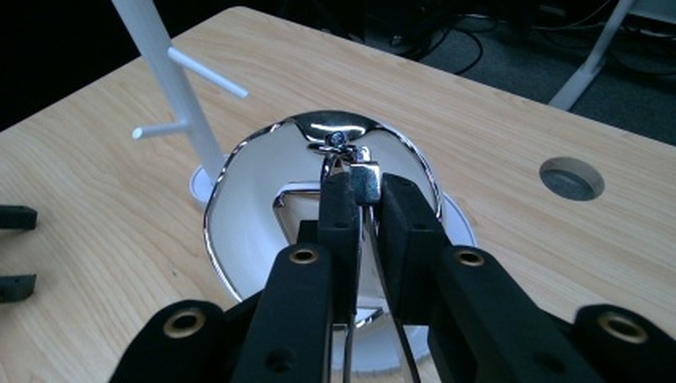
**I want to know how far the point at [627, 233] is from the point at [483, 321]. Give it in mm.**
282 mm

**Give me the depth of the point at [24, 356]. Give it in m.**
0.246 m

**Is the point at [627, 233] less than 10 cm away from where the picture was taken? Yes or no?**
no

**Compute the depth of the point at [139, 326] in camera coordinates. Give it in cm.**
25.1 cm

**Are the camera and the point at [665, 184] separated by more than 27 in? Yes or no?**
no

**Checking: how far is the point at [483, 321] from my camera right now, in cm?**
5.4 cm

